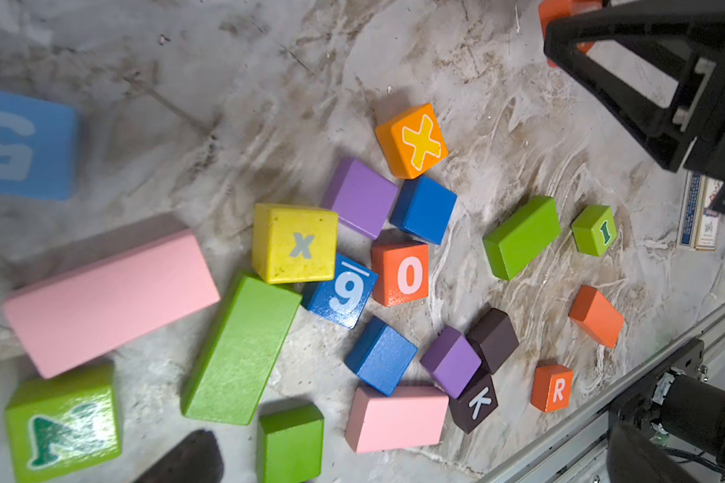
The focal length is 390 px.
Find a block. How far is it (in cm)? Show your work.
Location: (76, 314)
Opposite edges: (94, 263), (128, 341)
Size in the image = sqrt((128 - 94)**2 + (341 - 263)**2) = 85 px
Physical size ~ 3.0 cm
Depth = focal length * physical size / size in the image = 390 * 3.0 / 85 = 13.8 cm
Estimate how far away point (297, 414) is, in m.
0.201
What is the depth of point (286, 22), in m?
0.181
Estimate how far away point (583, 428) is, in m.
0.375
